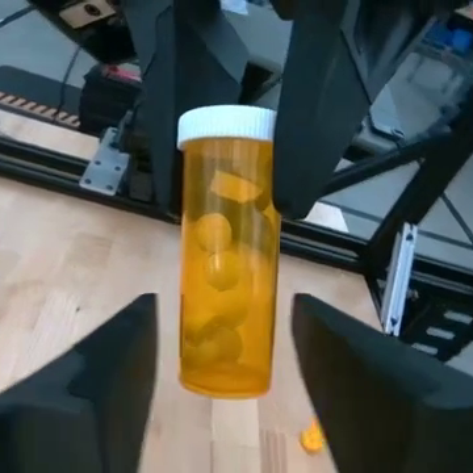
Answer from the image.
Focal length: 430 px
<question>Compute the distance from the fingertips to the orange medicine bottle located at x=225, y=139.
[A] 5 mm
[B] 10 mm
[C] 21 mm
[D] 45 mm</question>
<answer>[D] 45 mm</answer>
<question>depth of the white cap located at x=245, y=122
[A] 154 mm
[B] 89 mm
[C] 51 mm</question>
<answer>[B] 89 mm</answer>
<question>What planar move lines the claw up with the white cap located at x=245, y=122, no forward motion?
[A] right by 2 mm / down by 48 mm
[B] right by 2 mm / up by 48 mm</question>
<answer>[B] right by 2 mm / up by 48 mm</answer>
